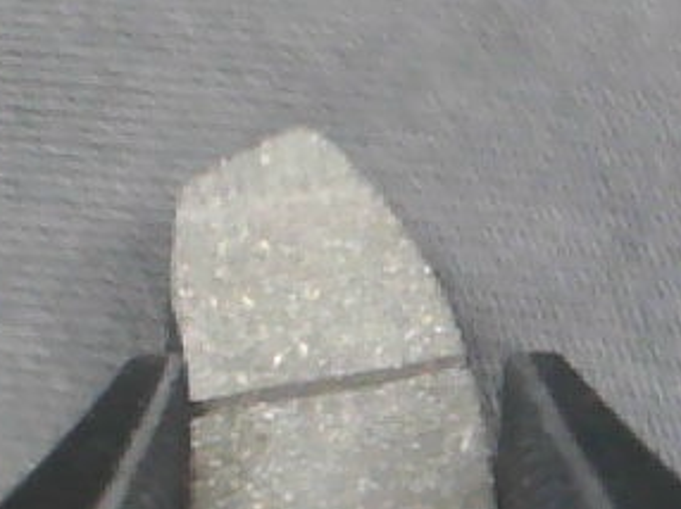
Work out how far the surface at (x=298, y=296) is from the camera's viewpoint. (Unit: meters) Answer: 0.143 meters
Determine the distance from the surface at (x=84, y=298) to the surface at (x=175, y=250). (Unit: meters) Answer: 0.043 meters
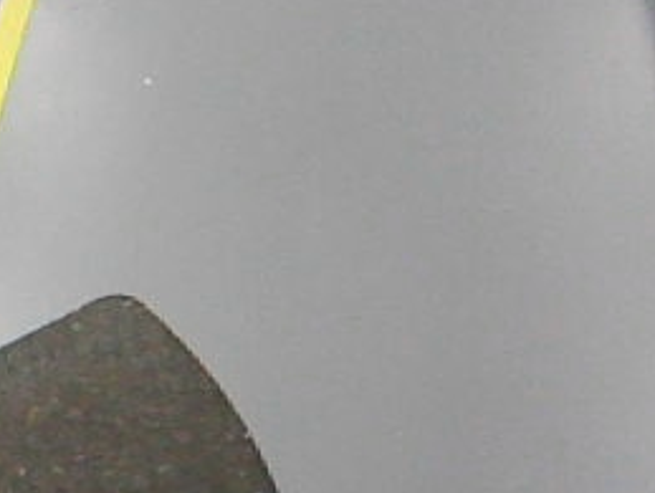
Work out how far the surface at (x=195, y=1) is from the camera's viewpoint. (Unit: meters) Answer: 2.021 meters
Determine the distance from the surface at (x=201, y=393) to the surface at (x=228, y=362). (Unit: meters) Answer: 1.306 meters
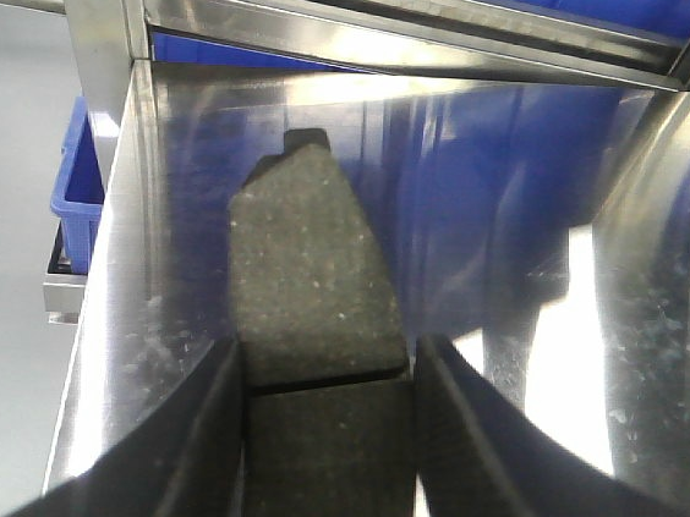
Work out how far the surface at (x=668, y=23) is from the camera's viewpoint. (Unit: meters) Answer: 0.687 meters
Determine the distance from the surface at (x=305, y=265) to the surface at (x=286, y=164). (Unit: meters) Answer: 0.026 meters
